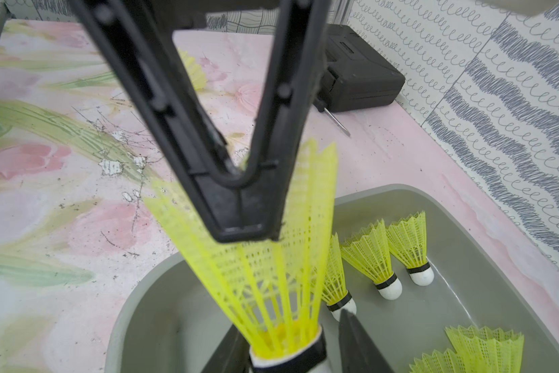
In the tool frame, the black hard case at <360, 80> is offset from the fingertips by 5 inches to the right, 3 inches up and 16 inches forward.
